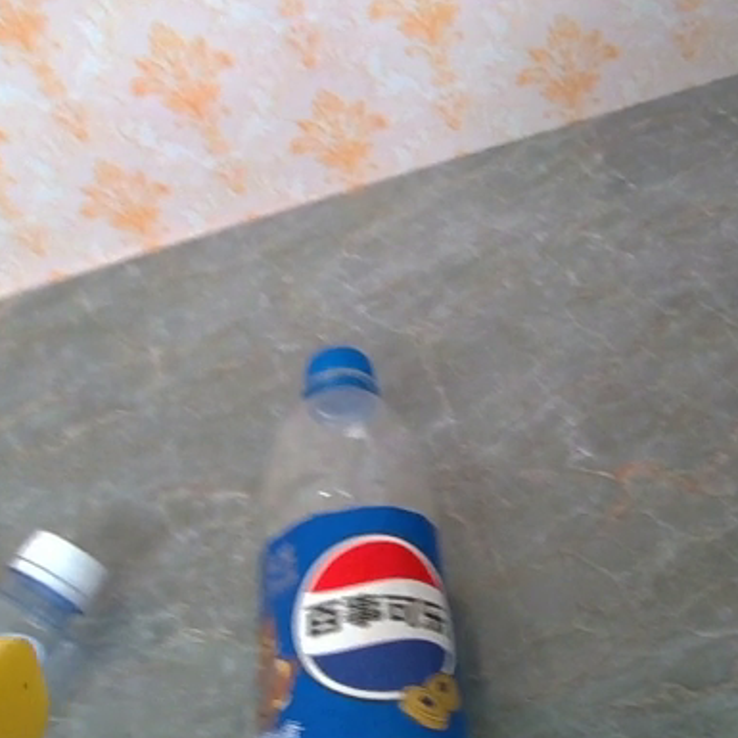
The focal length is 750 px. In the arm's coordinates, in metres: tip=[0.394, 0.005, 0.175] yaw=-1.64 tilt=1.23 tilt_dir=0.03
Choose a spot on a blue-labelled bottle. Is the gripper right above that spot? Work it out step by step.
Blue-labelled bottle: at (363, 629)
Going straight down, the gripper lands: below the picture
Offset right in the picture ~ -0.045 m
Offset up in the picture ~ 0.061 m
Picture right, in the arm's axes = (cos(yaw), sin(yaw)) = (cos(-1.64), sin(-1.64)) = (-0.069, -0.998)
Picture up, in the arm's axes = (-sin(yaw), cos(yaw)) = (0.998, -0.069)
Move = offset right * picture right + offset up * picture up = -0.045 * (-0.069, -0.998) + 0.061 * (0.998, -0.069) = (0.064, 0.041) m
Goal = tip + move = (0.394, 0.005) + (0.064, 0.041) = (0.458, 0.046) m
Length of the move = sqrt(0.064**2 + 0.041**2) = 0.076 m
Lined up (within 0.02 m)? 0.076 >= 0.02, so no
